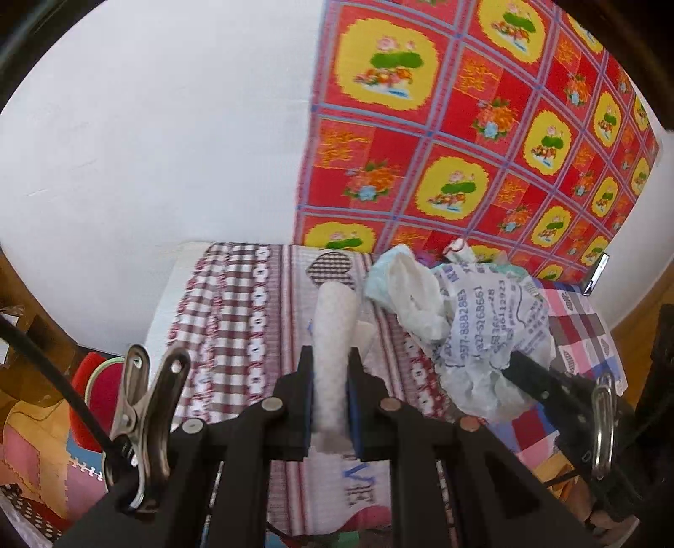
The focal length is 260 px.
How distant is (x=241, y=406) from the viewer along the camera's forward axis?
0.815 feet

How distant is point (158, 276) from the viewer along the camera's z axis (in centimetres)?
46.0

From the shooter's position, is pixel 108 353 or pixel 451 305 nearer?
pixel 451 305

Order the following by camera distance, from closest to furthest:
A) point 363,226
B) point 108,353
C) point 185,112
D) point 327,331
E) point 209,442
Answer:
point 209,442 → point 327,331 → point 185,112 → point 363,226 → point 108,353

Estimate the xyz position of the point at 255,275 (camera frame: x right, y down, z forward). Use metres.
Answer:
(-0.102, -0.018, 0.362)

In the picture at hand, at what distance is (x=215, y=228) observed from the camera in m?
0.383

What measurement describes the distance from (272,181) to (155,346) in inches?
10.58

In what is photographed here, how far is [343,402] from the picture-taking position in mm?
92

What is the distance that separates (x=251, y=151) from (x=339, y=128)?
0.378 ft

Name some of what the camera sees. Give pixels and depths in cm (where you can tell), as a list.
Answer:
- patchwork bedsheet [236, 321]: 31.4 cm
- red floral cloth [485, 127]: 24.9 cm
- red stool [99, 396]
- white rolled tissue wad [335, 321]: 11.6 cm
- white wall [160, 127]: 23.8 cm

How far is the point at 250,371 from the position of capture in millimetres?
277

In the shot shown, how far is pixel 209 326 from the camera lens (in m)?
0.301

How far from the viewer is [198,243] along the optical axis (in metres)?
0.391

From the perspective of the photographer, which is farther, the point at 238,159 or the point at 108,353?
the point at 108,353

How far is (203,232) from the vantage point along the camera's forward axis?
386mm

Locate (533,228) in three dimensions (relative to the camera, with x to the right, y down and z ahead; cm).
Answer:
(42.0, -12.1, 38.9)

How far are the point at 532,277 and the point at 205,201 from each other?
0.721m

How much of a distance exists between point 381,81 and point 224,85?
17.9 centimetres
